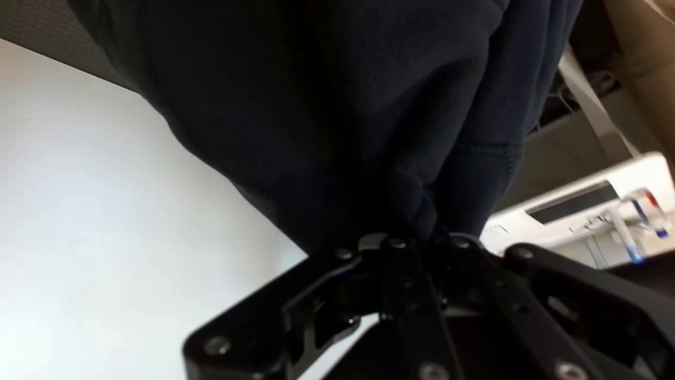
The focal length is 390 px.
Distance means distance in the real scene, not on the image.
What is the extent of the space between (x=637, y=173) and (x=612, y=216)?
0.274 meters

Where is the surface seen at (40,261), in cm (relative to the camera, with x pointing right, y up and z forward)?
(-82.6, -19.5, 107.3)

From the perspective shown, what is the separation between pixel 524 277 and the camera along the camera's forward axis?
117 millimetres

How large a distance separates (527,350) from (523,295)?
22 millimetres

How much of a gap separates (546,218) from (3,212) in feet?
6.111

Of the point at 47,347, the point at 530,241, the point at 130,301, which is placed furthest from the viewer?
the point at 530,241

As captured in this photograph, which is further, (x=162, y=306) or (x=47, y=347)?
(x=162, y=306)

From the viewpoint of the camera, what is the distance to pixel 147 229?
1349mm

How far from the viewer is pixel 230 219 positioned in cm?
164.5

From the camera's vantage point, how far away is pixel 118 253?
1234mm

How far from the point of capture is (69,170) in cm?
125.7

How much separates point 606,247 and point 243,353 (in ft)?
6.732

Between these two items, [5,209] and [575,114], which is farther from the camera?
[575,114]

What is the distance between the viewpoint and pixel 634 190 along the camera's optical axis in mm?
1467

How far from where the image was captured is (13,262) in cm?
103.0

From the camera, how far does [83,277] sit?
1.127 meters

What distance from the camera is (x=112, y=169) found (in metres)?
1.362

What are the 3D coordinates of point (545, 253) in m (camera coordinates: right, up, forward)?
(0.063, -0.019, 0.118)

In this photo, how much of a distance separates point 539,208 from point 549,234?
12.75 inches

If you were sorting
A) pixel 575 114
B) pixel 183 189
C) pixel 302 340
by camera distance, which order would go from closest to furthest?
pixel 302 340 → pixel 183 189 → pixel 575 114

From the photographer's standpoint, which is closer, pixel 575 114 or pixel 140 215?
pixel 140 215

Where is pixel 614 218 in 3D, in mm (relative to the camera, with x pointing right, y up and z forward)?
(1120, -110, 1575)

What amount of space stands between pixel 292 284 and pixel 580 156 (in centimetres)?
239.8
